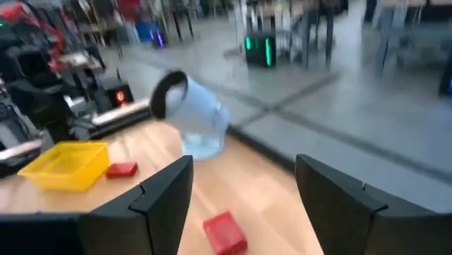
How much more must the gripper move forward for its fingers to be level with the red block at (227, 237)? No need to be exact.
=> 15 cm along the approach axis.
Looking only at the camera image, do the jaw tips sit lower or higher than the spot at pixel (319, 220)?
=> In the camera image, the jaw tips appear higher than the spot at pixel (319, 220).
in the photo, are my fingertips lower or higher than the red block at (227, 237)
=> In the photo, the fingertips appear higher than the red block at (227, 237).
